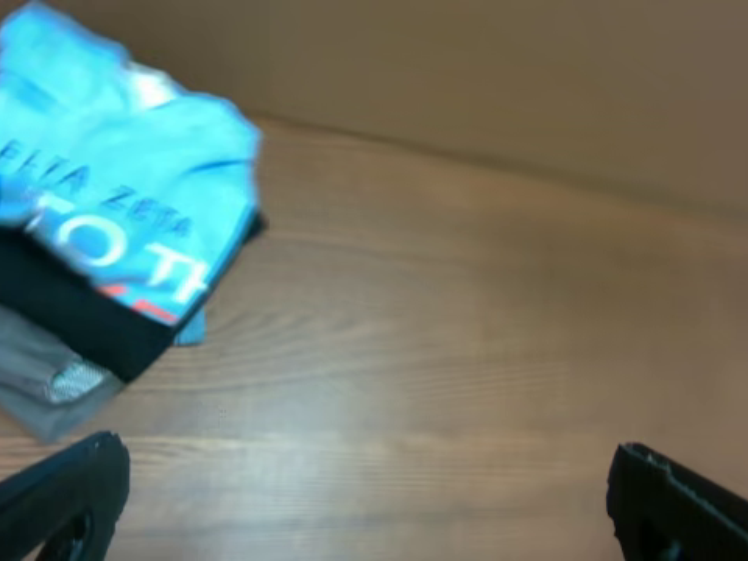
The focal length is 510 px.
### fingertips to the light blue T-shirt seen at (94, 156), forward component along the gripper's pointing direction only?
26.9 centimetres

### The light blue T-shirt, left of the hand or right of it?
left

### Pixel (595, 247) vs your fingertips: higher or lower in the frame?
higher

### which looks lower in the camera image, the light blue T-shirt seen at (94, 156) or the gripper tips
the gripper tips

